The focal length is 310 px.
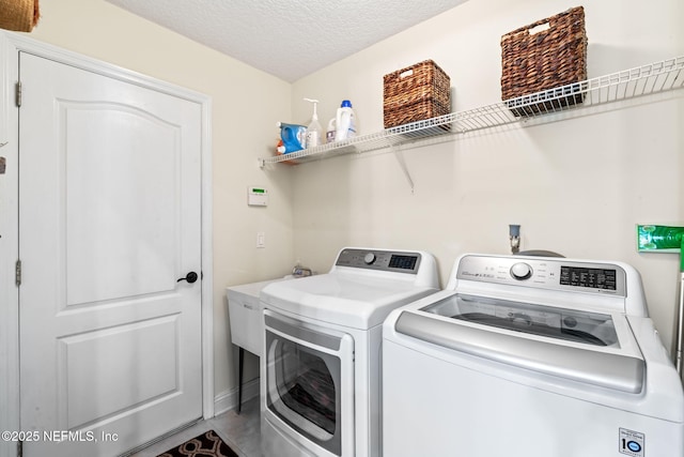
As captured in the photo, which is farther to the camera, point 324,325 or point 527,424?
point 324,325

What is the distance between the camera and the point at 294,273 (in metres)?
2.33

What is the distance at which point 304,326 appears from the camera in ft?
4.30

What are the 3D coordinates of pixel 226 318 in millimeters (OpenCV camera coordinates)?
(-826, 639, 2193)

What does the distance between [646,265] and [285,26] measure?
2160mm

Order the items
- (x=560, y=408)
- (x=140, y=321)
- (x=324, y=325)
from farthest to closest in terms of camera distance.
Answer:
(x=140, y=321)
(x=324, y=325)
(x=560, y=408)

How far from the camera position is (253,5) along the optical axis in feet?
5.56

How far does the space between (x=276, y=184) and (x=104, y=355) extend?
5.04ft

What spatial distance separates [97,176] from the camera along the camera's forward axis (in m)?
1.65

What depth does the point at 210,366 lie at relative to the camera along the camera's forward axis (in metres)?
2.09

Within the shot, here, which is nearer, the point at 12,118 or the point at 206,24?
the point at 12,118

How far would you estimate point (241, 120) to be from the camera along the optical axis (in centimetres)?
228

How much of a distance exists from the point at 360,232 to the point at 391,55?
1164 millimetres

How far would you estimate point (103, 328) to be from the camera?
1.68m

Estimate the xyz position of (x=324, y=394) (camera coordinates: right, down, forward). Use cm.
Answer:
(-8, 73, 135)

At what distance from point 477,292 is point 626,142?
85 centimetres

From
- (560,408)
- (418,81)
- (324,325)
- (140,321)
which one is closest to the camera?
(560,408)

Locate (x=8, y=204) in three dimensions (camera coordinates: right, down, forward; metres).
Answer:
(-1.52, -0.11, 1.40)

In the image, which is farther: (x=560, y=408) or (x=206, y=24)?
(x=206, y=24)

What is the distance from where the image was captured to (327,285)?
1582 millimetres

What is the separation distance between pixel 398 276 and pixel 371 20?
1503 mm

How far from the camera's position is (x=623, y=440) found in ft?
2.23

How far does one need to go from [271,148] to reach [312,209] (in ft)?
1.93
